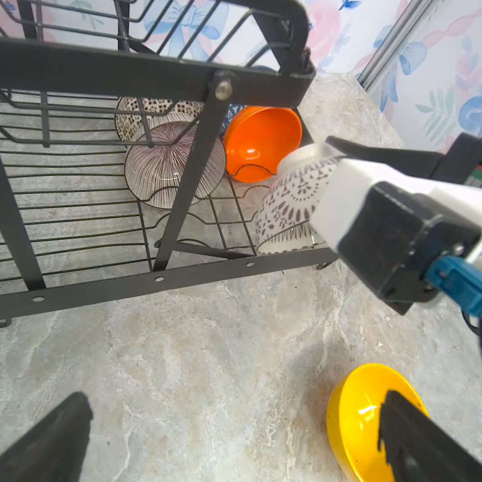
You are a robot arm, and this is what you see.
Q1. If you counted objects on each side of the photo's vertical midline, which side's count, right or left, would leave out the yellow bowl seen at (x=354, y=419)?
A1. left

Q2. Would the yellow bowl seen at (x=354, y=419) be right of centre in a horizontally flipped copy of this image?
A2. no

